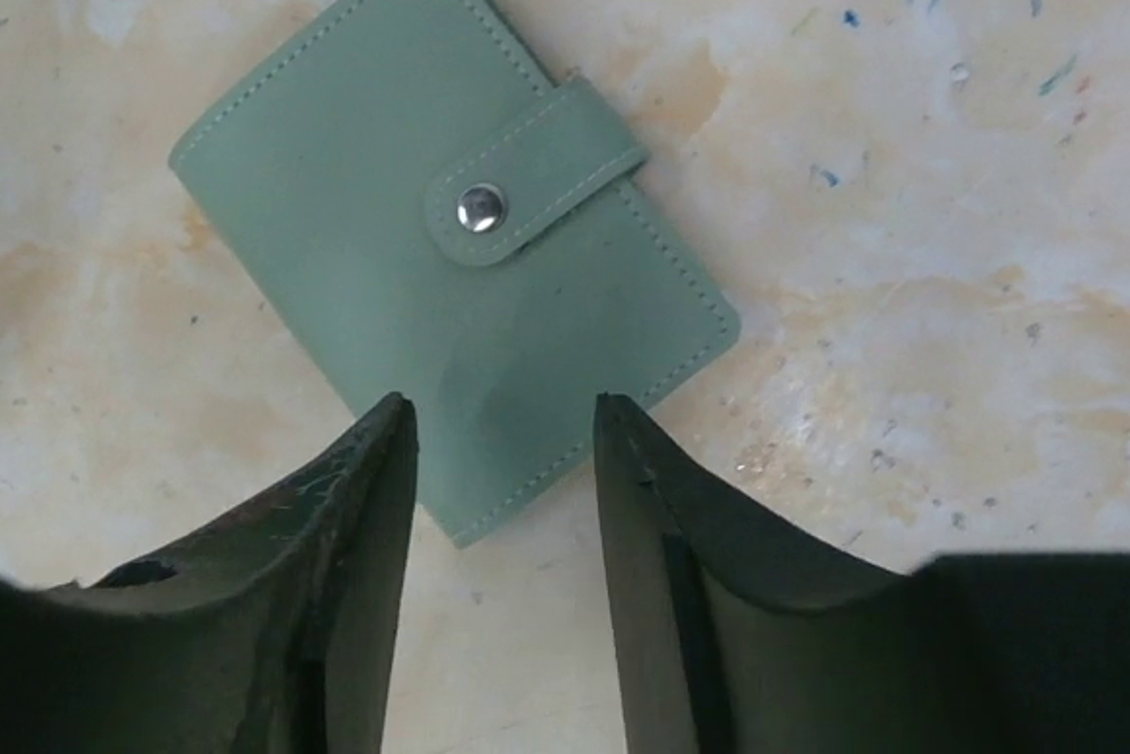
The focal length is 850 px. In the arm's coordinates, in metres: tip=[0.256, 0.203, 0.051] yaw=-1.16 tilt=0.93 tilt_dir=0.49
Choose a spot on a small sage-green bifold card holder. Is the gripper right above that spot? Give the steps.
Small sage-green bifold card holder: at (441, 226)
Spot straight below the gripper: (521, 399)
Error right in the picture ~ -0.016 m
Error up in the picture ~ 0.034 m
Picture right, in the arm's axes = (cos(yaw), sin(yaw)) = (cos(-1.16), sin(-1.16)) = (0.399, -0.917)
Picture up, in the arm's axes = (-sin(yaw), cos(yaw)) = (0.917, 0.399)
Move = error right * picture right + error up * picture up = -0.016 * (0.399, -0.917) + 0.034 * (0.917, 0.399) = (0.025, 0.028) m
Goal = tip + move = (0.256, 0.203) + (0.025, 0.028) = (0.281, 0.231) m
Distance to move = sqrt(0.025**2 + 0.028**2) = 0.038 m
Lined up (within 0.02 m)? 0.038 >= 0.02, so no
